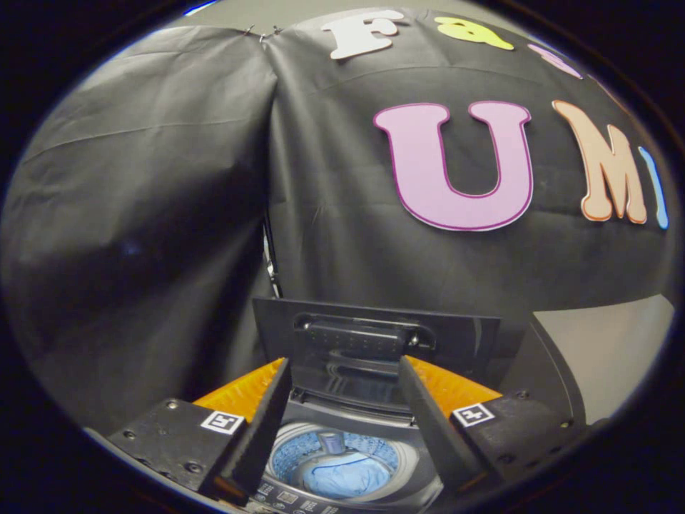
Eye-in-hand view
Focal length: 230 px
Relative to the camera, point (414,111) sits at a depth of thirty-six centimetres.
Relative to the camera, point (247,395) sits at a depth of nine centimetres.
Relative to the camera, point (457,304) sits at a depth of forty-two centimetres.
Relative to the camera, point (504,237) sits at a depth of thirty-five centimetres.
